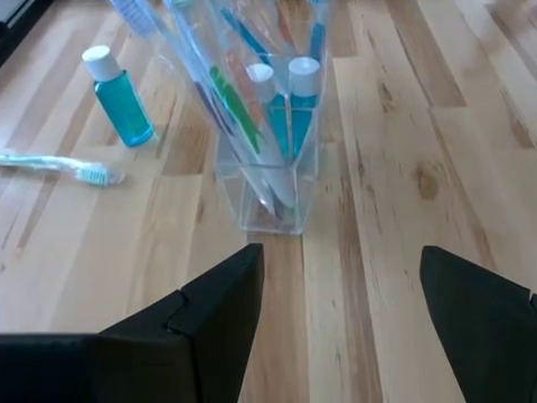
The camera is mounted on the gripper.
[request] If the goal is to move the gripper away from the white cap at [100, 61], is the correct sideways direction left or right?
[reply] right
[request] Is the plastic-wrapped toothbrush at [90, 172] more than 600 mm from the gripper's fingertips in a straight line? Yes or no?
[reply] no
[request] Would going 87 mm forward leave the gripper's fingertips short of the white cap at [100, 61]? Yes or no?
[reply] yes
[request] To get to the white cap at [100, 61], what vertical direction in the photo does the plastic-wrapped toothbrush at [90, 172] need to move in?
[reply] up
